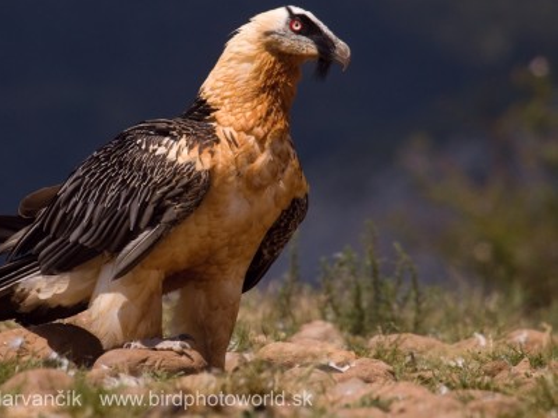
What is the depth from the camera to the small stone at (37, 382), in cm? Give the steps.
Edges: (2, 384), (73, 383)
True size across the view ≈ 28.7 cm
Size in the image = √((73 − 2)² + (384 − 383)²) = 71 px
Focal length ≈ 2620 px
Distance from the camera = focal length × true size ÷ size in the image = 2620 × 28.7 ÷ 71 = 1059.1 cm
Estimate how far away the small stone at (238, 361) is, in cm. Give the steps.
Edges: (225, 360), (250, 360)
True size across the view ≈ 14.0 cm
Size in the image = 250 − 225 = 25 px
Distance from the camera = focal length × true size ÷ size in the image = 2620 × 14.0 ÷ 25 = 1467.2 cm
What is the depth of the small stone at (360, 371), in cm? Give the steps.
Edges: (333, 375), (395, 378)
True size across the view ≈ 30.0 cm
Size in the image = √((395 − 333)² + (378 − 375)²) = 62 px
Distance from the camera = focal length × true size ÷ size in the image = 2620 × 30.0 ÷ 62 = 1267.7 cm
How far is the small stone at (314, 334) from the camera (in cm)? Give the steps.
Edges: (290, 337), (345, 343)
True size across the view ≈ 37.0 cm
Size in the image = √((345 − 290)² + (343 − 337)²) = 55 px
Distance from the camera = focal length × true size ÷ size in the image = 2620 × 37.0 ÷ 55 = 1762.5 cm
